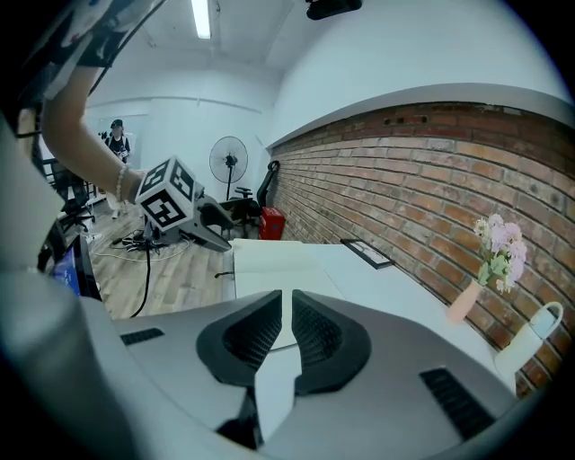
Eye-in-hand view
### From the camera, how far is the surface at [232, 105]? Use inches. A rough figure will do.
78 inches

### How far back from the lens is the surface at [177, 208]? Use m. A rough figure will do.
0.16 metres

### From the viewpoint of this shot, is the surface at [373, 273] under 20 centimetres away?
no

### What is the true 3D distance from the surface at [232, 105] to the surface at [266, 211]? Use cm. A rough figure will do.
229 centimetres

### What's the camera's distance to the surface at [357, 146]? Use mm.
684 millimetres

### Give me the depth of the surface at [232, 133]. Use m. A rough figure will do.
2.21 metres

